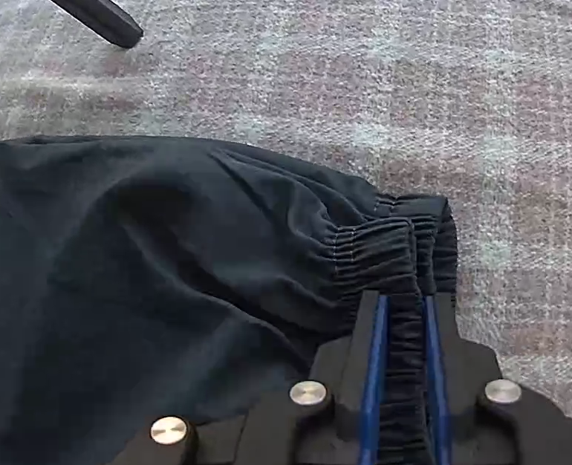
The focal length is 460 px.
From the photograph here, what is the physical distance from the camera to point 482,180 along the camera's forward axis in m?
0.152

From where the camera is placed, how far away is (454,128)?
15.9 centimetres

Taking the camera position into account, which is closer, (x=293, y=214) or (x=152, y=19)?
(x=293, y=214)

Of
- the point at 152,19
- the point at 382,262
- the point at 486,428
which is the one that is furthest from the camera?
the point at 152,19

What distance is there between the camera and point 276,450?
6.9 centimetres

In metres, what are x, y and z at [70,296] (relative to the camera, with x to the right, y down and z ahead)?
(-0.087, 0.027, 0.167)

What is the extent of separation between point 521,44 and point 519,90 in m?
0.024

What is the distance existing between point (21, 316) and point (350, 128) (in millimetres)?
157

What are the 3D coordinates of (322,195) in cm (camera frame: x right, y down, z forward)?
(1.2, -1.2, 15.3)

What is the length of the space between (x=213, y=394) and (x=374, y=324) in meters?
0.076

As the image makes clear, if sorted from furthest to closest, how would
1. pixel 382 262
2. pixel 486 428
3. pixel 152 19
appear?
1. pixel 152 19
2. pixel 382 262
3. pixel 486 428

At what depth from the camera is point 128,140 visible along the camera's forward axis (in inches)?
6.99

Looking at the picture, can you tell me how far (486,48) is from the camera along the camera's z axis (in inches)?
6.42

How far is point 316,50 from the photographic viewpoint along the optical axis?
0.181 meters

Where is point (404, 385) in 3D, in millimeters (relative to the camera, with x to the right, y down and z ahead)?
(32, 45, 123)

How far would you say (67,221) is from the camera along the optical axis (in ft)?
0.570

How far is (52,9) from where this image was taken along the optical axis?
23.3cm

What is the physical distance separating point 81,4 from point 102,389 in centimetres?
17.0

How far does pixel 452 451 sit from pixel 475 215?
10.2 cm

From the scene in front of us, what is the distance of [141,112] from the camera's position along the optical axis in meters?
0.195

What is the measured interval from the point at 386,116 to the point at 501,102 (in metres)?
0.046

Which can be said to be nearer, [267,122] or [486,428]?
[486,428]
